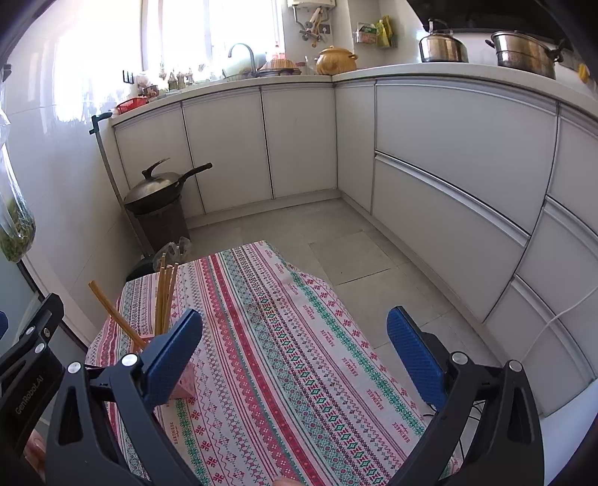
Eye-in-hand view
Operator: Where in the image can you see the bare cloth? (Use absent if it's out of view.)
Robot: (x=283, y=359)
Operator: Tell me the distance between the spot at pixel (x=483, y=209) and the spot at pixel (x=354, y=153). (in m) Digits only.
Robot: 0.74
